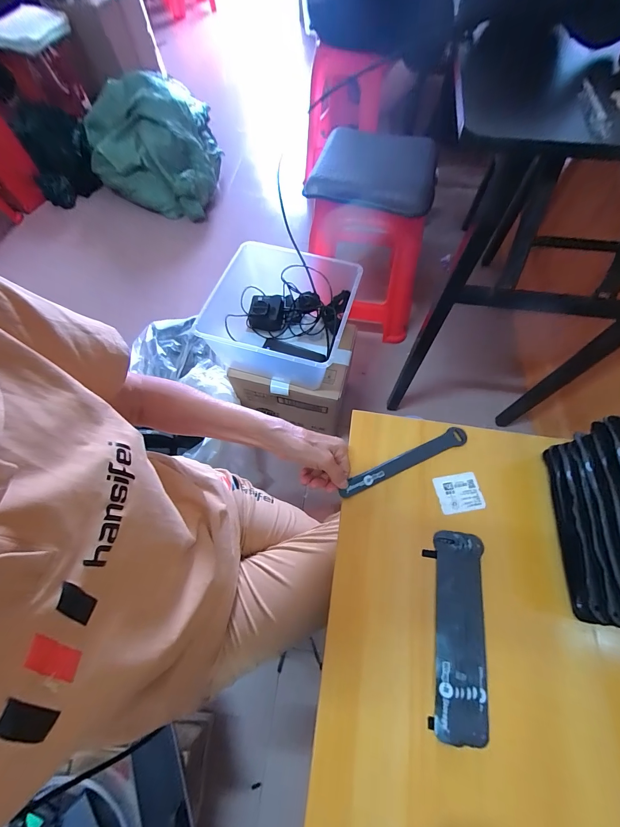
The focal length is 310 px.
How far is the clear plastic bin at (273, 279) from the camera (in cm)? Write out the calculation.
Edge pixels: (208, 297), (342, 336)
Actual size ≈ 33.8 cm
Size in the image = sqrt((342 - 208)^2 + (336 - 297)^2) = 140 px
Distance from the camera = focal length * actual size / size in the image = 310 * 33.8 / 140 = 74.8 cm
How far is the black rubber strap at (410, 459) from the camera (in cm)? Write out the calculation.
Edge pixels: (339, 490), (465, 432)
Actual size ≈ 19.2 cm
Size in the image = sqrt((465 - 339)^2 + (490 - 432)^2) = 139 px
Distance from the camera = focal length * actual size / size in the image = 310 * 19.2 / 139 = 42.8 cm
